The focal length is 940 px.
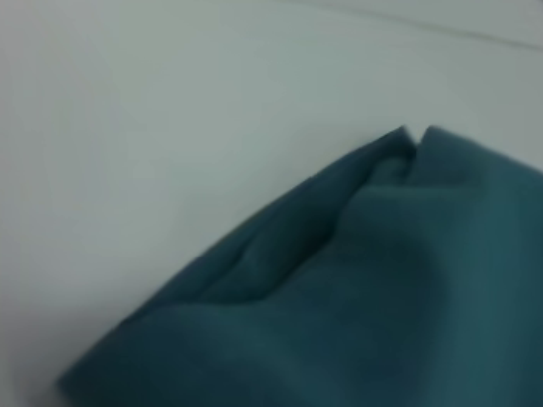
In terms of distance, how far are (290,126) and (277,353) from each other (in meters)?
0.161

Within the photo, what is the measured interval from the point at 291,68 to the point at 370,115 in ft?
0.157

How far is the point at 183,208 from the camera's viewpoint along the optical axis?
310mm

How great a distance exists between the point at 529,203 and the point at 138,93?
0.145m

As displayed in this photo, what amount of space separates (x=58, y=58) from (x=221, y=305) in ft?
0.349

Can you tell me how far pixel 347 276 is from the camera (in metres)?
0.288

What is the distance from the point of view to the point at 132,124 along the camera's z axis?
0.318 m

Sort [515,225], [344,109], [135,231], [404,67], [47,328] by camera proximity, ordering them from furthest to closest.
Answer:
[404,67] → [344,109] → [515,225] → [135,231] → [47,328]

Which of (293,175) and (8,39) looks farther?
(293,175)

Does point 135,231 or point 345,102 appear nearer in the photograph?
point 135,231

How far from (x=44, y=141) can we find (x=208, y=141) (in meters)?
0.074

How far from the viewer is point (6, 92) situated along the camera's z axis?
0.287 meters

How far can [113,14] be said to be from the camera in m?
0.352

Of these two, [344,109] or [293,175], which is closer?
[293,175]

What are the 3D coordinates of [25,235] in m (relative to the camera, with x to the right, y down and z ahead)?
(-0.068, 0.009, 0.257)

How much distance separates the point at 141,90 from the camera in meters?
0.335

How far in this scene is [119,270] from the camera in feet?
0.898

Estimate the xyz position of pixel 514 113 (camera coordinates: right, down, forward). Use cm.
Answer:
(14.2, -5.3, 56.8)

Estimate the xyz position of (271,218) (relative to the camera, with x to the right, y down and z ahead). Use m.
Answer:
(0.000, 0.005, 0.331)

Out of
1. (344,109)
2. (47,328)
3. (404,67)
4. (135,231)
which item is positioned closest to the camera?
(47,328)

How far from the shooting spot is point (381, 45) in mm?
501

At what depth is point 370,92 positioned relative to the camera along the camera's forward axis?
0.458 m

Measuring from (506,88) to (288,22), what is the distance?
193mm
